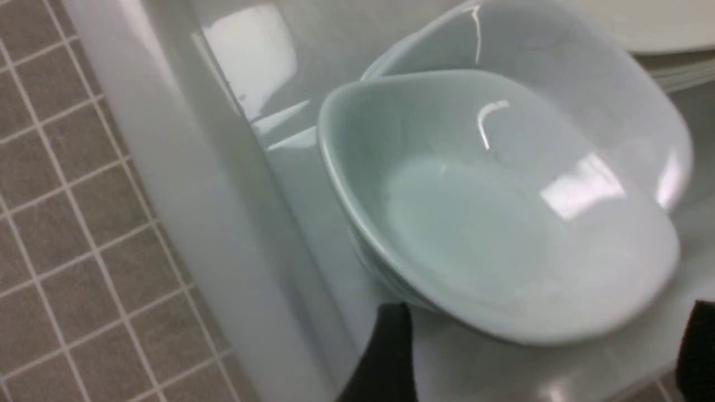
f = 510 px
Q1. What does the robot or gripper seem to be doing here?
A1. Probably picking up or placing a dish

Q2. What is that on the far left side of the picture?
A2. It's a brownish-grey surface with a grid of light lines, like tiles.

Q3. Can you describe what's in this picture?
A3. Two glossy, pale dishes with rounded corners sit one partly over the other in a white plastic bin or tray, with what looks like a stack of pale plates at the top right. The bin rests on a brownish-grey surface with a tile pattern. Dark gripper tips poke in along the bottom and right edges.

Q4. Pick the nearer of point [72, 314] and the dish seen at [492, 224].
A4. The dish seen at [492, 224].

